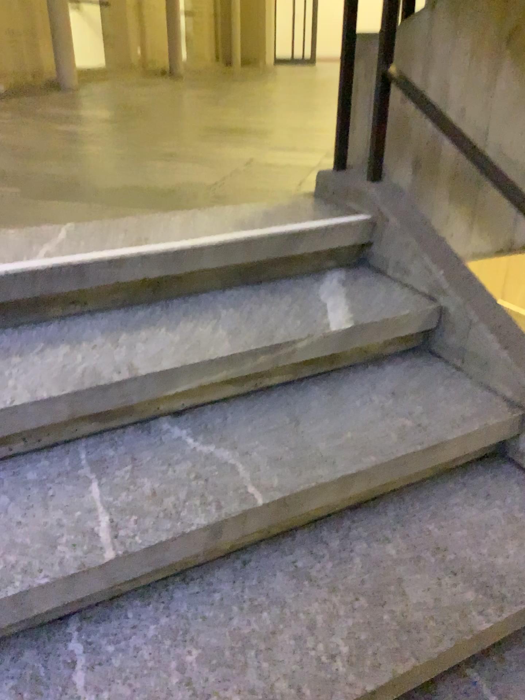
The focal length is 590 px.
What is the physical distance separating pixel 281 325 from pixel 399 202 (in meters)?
0.62

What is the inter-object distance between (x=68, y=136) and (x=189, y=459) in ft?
8.34

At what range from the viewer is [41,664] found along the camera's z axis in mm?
993

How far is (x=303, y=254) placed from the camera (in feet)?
5.81

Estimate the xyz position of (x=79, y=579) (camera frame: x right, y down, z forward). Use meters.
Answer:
(-0.31, 0.40, 1.00)

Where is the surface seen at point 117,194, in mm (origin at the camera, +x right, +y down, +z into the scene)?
(-499, -515, 2033)

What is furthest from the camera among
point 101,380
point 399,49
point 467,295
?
point 399,49

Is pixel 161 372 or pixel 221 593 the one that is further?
pixel 161 372

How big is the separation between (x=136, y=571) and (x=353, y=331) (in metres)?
0.77

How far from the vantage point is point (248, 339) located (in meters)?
1.40

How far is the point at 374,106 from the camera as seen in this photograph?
2012 mm

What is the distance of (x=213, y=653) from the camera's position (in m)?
1.01

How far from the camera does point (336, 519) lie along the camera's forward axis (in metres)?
1.29

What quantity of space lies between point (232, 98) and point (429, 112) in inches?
128

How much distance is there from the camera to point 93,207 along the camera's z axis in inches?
73.5

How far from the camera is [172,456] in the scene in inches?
48.9

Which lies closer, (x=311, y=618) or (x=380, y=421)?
(x=311, y=618)

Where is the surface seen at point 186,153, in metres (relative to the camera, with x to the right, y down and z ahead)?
(-0.36, -0.90, 2.77)

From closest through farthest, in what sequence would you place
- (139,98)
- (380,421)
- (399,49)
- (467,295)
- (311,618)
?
(311,618) < (380,421) < (467,295) < (399,49) < (139,98)

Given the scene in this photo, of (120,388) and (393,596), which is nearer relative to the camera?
(393,596)

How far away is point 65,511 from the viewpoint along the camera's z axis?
110cm

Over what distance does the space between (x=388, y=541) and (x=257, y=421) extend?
0.39 m

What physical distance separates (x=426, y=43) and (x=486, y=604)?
1.53 metres
